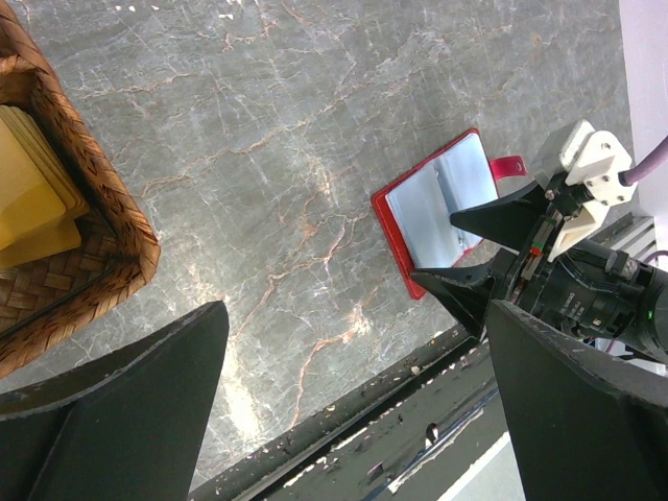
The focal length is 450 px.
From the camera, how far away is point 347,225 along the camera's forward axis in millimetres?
358

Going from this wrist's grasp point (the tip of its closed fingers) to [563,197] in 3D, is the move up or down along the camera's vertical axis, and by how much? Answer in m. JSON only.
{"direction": "up", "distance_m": 0.048}

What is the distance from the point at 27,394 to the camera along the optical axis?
7.9 cm

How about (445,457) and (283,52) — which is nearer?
(283,52)

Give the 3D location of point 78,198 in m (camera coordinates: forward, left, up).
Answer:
(0.231, 0.126, 0.026)

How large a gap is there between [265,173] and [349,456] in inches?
9.11

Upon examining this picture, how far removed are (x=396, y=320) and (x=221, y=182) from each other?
0.619 feet

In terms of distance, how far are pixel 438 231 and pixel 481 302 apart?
96 millimetres

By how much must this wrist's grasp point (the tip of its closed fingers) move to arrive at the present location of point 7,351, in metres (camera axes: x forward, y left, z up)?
(0.048, 0.144, -0.023)

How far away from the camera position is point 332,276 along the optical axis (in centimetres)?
35.1

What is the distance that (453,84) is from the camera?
430 millimetres

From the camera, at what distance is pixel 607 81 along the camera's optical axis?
2.056 feet

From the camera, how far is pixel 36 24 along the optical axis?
241 mm

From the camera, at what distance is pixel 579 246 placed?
0.968ft

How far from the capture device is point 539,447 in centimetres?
10.3

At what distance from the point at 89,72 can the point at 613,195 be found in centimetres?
29.0

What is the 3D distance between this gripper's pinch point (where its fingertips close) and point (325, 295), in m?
0.20

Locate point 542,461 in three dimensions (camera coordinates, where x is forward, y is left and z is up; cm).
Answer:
(10.1, -4.8, -4.9)

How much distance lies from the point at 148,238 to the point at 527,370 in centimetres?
15.9

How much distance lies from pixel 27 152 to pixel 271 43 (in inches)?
6.76

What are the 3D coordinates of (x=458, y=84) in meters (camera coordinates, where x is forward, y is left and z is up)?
(0.434, -0.122, 0.162)

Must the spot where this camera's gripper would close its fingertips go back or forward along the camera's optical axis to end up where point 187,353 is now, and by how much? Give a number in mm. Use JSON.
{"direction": "back", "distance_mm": 34}

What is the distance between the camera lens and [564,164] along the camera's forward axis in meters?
0.24

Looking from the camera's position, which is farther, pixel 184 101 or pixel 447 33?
pixel 447 33

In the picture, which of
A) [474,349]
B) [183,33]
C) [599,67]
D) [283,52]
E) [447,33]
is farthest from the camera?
[599,67]

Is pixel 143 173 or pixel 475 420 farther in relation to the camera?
pixel 475 420

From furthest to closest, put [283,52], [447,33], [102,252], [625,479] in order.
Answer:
[447,33] > [283,52] > [102,252] > [625,479]
